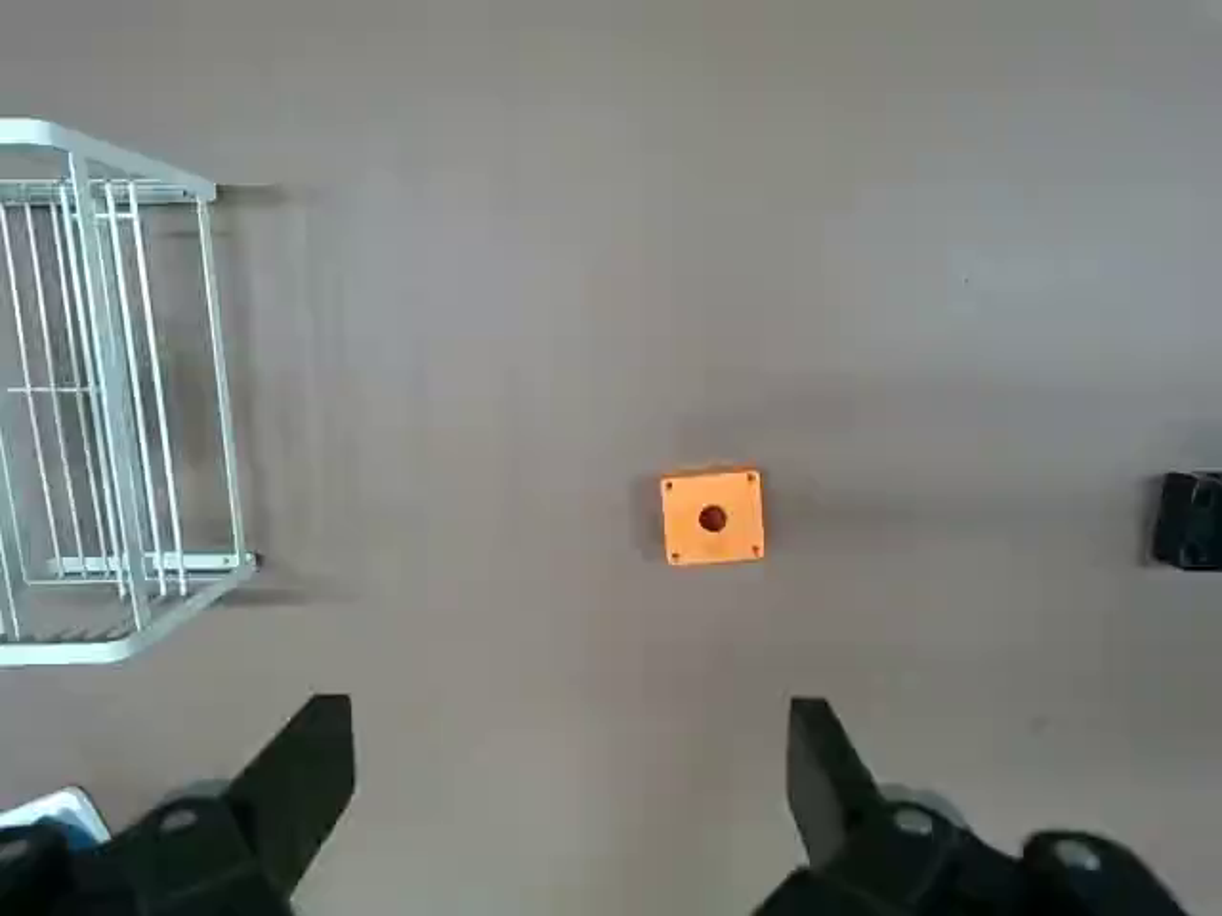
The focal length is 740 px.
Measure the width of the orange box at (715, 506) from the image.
78 millimetres
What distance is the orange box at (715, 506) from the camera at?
588 millimetres
